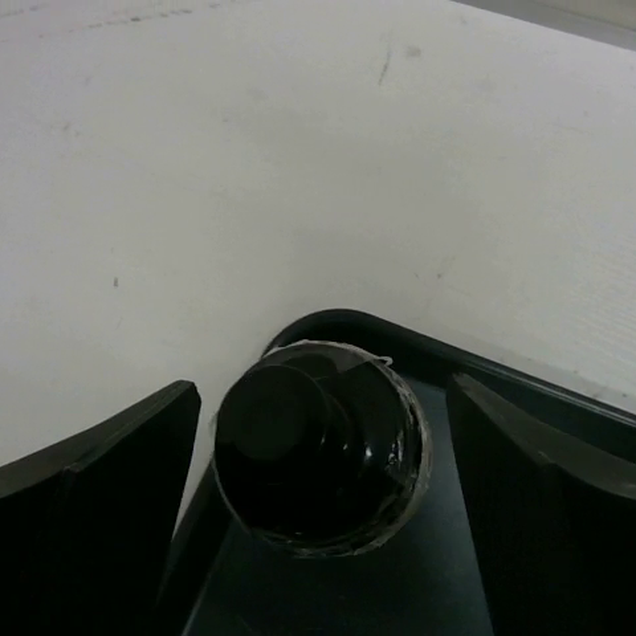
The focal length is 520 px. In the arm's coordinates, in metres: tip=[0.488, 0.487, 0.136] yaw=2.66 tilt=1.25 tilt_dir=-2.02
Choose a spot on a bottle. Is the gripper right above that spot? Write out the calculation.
Bottle: pixel (323, 453)
Where the gripper would land: (321, 390)
Offset right in the image ≈ 0.006 m
Offset up in the image ≈ -0.022 m
Image right, in the arm's axes = (cos(yaw), sin(yaw)) = (cos(2.66), sin(2.66)) = (-0.886, 0.463)
Image up, in the arm's axes = (-sin(yaw), cos(yaw)) = (-0.463, -0.886)
Move = offset right × image right + offset up × image up = 0.006 × (-0.886, 0.463) + (-0.022) × (-0.463, -0.886) = (0.005, 0.022) m
New position = tip + move = (0.488, 0.487) + (0.005, 0.022) = (0.493, 0.509) m
Distance to move = √(0.005² + 0.022²) = 0.023 m
Lined up (within 0.02 m)? 0.023 ≥ 0.02, so no
